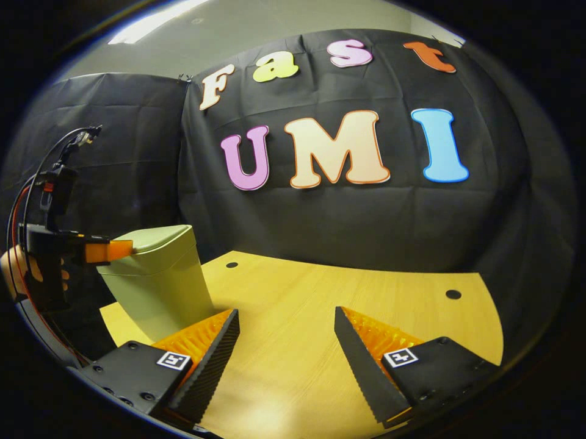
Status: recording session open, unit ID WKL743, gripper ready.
Prompt: What's the spatial distance between the wooden table at <324, 317> and the bin at <159, 286>, in millimetres?
Response: 411 mm

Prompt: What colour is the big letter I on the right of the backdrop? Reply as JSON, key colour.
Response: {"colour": "blue"}

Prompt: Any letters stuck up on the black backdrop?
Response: Yes, there are decorative letters fixed across the black backdrop.

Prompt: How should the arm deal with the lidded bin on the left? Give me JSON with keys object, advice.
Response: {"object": "lidded bin", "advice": "Push gently on the lid edge and avoid shoving the body so it doesn't tip over"}

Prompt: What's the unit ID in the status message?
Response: The unit ID is WKL743.

Prompt: Depth to the bin at <159, 286>, please. Measure in millimetres.
Response: 274 mm

Prompt: The wooden table at <324, 317> is it farther from camera than point <235, 205>? (yes/no)
Response: no

